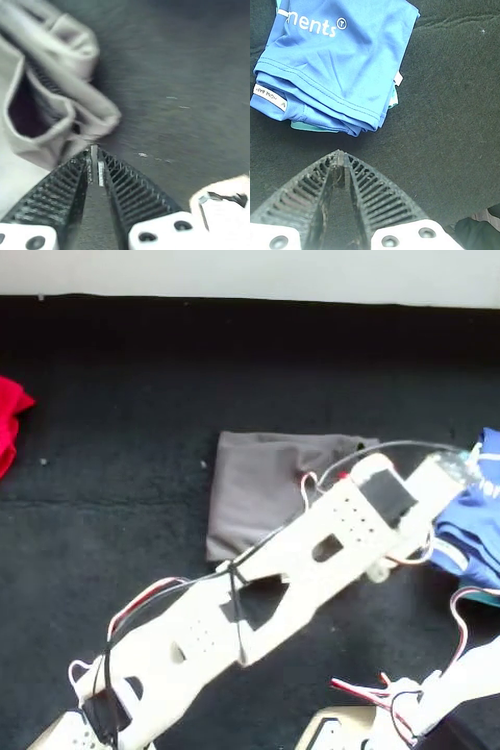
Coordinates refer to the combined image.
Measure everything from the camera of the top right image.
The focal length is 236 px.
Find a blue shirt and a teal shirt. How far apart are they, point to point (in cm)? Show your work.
Blue shirt: at (342, 57), depth ≈ 27.9 cm
Teal shirt: at (308, 126), depth ≈ 28.6 cm
Offset across the image ≈ 9.2 cm
Depth offset = 28.6 - 27.9 = 0.7 cm
Total distance = √(offset across the image² + depth offset²) = √(9.2² + 0.7²) = 9.2 cm
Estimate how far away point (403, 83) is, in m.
0.352
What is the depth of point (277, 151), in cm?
29.5
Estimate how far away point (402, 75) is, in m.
0.352
